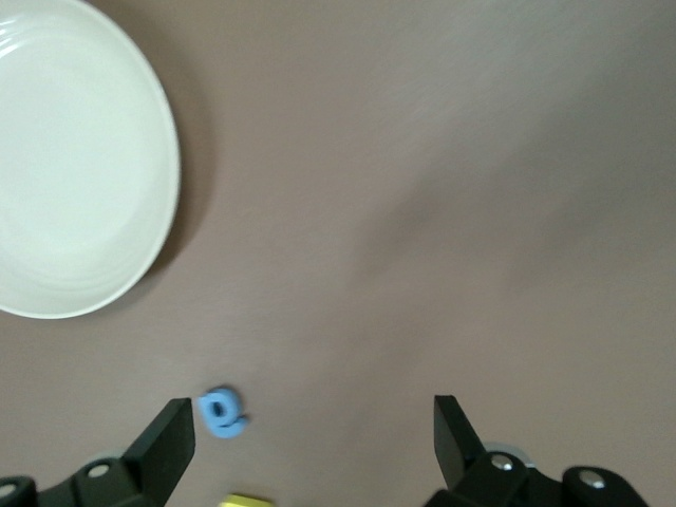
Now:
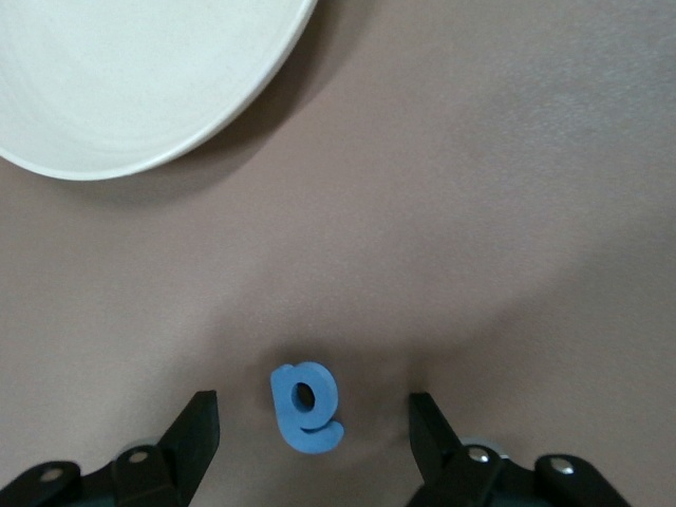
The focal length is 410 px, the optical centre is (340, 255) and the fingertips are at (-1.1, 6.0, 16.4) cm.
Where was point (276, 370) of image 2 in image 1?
[200, 397]
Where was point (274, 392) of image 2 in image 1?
[201, 408]
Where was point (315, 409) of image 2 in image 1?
[225, 414]
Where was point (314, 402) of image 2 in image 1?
[226, 410]
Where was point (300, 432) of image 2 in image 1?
[220, 427]
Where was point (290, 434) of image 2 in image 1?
[214, 429]
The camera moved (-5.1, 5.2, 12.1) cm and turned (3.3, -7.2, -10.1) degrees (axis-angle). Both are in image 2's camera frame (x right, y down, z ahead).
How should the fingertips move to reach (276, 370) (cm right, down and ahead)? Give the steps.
Match in image 1: (200, 397)
Lens distortion: small
With the camera's turn undone = (200, 397) rotated by (-3.3, 7.2, 10.1) degrees = (229, 396)
Shift in x = 229 - 276 = -47 px
Pixels from centre = 229 - 340 = -111 px
Depth = (focal length · move right - pixels from centre · move ahead) / shift = (410 · (-5.1) - (-111) · 12.1) / (-47) = (-2091 - (-1343.1)) / (-47) = -747.9 / (-47) = 15.9 cm
Right of the camera = (x - centre x) · depth / focal length = (276 - 340) · 15.9 / 410 = -2.5 cm
Down from the camera = (y - centre y) · depth / focal length = (370 - 255) · 15.9 / 410 = 4.5 cm
From the fingertips = (right, down, depth) - fingertips = (-2.5, 4.5, 15.9) - (-1.1, 6.0, 16.4) = (-1.4, -1.5, -0.5) cm
Between the fingers? maybe
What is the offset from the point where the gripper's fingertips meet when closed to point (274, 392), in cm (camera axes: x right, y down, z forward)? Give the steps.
Match in image 1: (201, 408)
Lens distortion: small
With the camera's turn undone = (201, 408) rotated by (-3.3, 7.2, 10.1) degrees = (228, 407)
Shift in x = 228 - 274 = -46 px
Pixels from centre = 228 - 340 = -112 px
Depth = (focal length · move right - pixels from centre · move ahead) / shift = (410 · (-5.1) - (-112) · 12.1) / (-46) = (-2091 - (-1355.2)) / (-46) = -735.8 / (-46) = 16.0 cm
Right of the camera = (x - centre x) · depth / focal length = (274 - 340) · 16.0 / 410 = -2.6 cm
Down from the camera = (y - centre y) · depth / focal length = (392 - 255) · 16.0 / 410 = 5.3 cm
From the fingertips = (right, down, depth) - fingertips = (-2.6, 5.3, 16.0) - (-1.1, 6.0, 16.4) = (-1.5, -0.7, -0.4) cm
Between the fingers? yes
